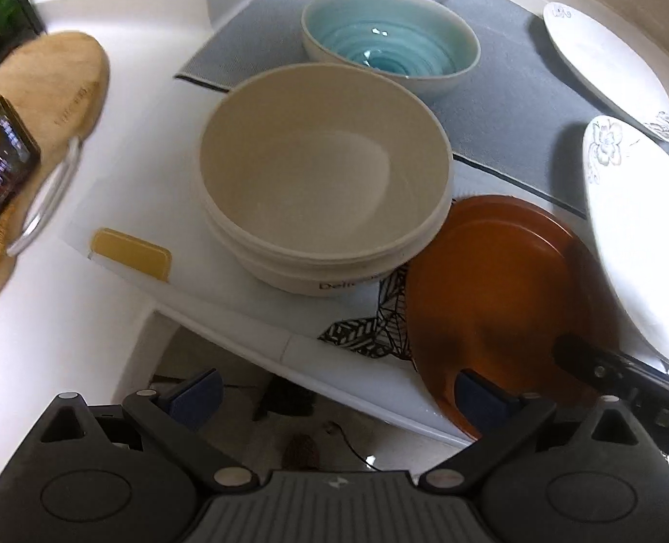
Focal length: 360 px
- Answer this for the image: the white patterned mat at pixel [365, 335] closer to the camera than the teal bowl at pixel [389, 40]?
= Yep.
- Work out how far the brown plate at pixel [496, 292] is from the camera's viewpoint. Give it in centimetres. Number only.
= 19.6
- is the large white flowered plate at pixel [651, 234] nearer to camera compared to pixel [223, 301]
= Nope.
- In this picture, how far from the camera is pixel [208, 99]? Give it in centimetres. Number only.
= 21.4
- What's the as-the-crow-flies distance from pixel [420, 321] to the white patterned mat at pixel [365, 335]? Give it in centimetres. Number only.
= 3.0
